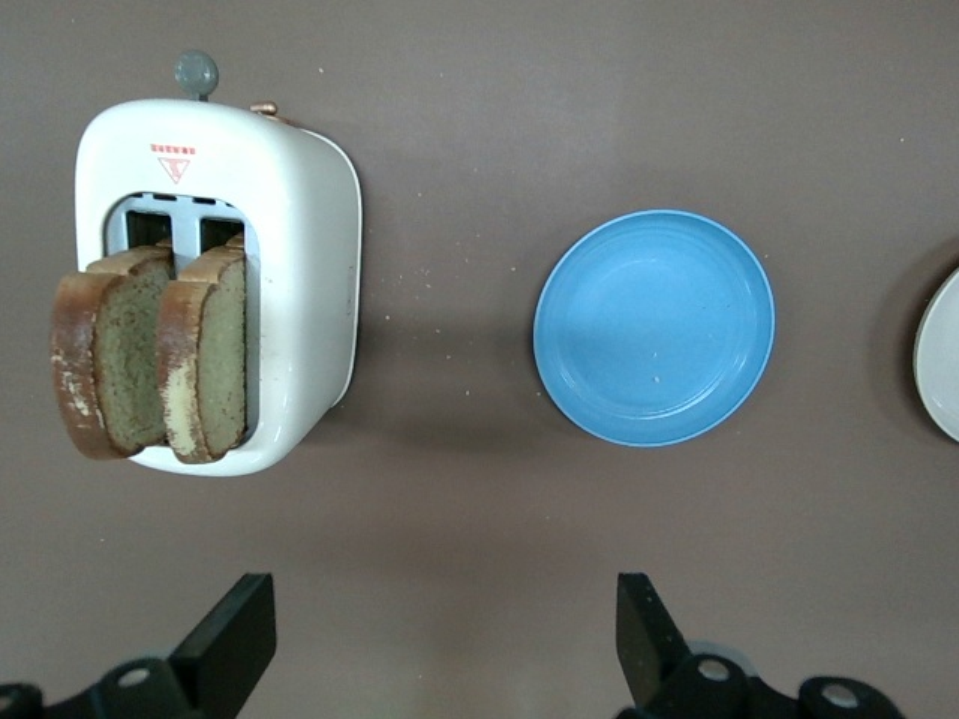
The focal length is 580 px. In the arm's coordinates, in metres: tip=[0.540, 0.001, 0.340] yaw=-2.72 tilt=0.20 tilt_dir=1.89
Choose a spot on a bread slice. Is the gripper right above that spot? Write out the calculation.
Bread slice: at (108, 303)
Going straight down, the gripper lands at: (479, 324)
Gap right in the image ≈ -0.171 m
Gap up in the image ≈ 0.061 m
Image right, in the arm's axes = (cos(yaw), sin(yaw)) = (cos(-2.72), sin(-2.72)) = (-0.912, -0.409)
Image up, in the arm's axes = (-sin(yaw), cos(yaw)) = (0.409, -0.912)
Move = gap right * image right + gap up * image up = -0.171 * (-0.912, -0.409) + 0.061 * (0.409, -0.912) = (0.181, 0.014) m
Goal = tip + move = (0.540, 0.001) + (0.181, 0.014) = (0.721, 0.015) m
Length of the move = sqrt(0.181^2 + 0.014^2) = 0.182 m
Lined up (within 0.02 m)? 0.182 >= 0.02, so no
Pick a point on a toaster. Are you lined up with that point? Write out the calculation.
Toaster: at (195, 173)
Going straight down, the gripper lands at: (479, 324)
Gap right in the image ≈ -0.147 m
Gap up in the image ≈ 0.122 m
Image right, in the arm's axes = (cos(yaw), sin(yaw)) = (cos(-2.72), sin(-2.72)) = (-0.912, -0.409)
Image up, in the arm's axes = (-sin(yaw), cos(yaw)) = (0.409, -0.912)
Move = gap right * image right + gap up * image up = -0.147 * (-0.912, -0.409) + 0.122 * (0.409, -0.912) = (0.184, -0.051) m
Goal = tip + move = (0.540, 0.001) + (0.184, -0.051) = (0.724, -0.050) m
Length of the move = sqrt(0.184^2 + (-0.051)^2) = 0.191 m
Lined up (within 0.02 m)? 0.191 >= 0.02, so no
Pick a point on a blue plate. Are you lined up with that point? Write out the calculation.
Blue plate: at (654, 328)
Going straight down, the gripper lands at: (479, 324)
Gap right in the image ≈ 0.148 m
Gap up in the image ≈ -0.005 m
Image right, in the arm's axes = (cos(yaw), sin(yaw)) = (cos(-2.72), sin(-2.72)) = (-0.912, -0.409)
Image up, in the arm's axes = (-sin(yaw), cos(yaw)) = (0.409, -0.912)
Move = gap right * image right + gap up * image up = 0.148 * (-0.912, -0.409) + (-0.005) * (0.409, -0.912) = (-0.137, -0.056) m
Goal = tip + move = (0.540, 0.001) + (-0.137, -0.056) = (0.403, -0.055) m
Length of the move = sqrt((-0.137)^2 + (-0.056)^2) = 0.148 m
Lined up (within 0.02 m)? 0.148 >= 0.02, so no
